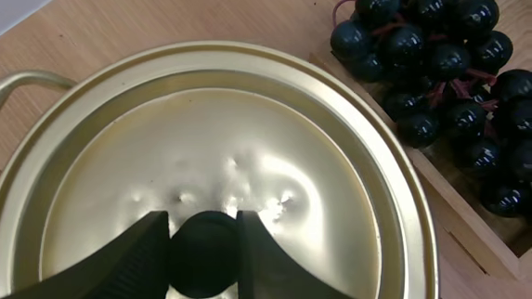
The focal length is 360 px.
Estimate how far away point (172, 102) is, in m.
0.155
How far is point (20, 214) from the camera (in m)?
0.141
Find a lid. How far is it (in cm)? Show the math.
Pixel: (188, 128)
Edges: (10, 159), (428, 212)
Span in the image = sqrt((428 - 10)**2 + (212 - 159)**2) = 421 px
Physical span ~ 16.8 cm
Depth = focal length * physical span / span in the image = 360 * 16.8 / 421 = 14.4 cm
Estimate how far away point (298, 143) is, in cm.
15.0
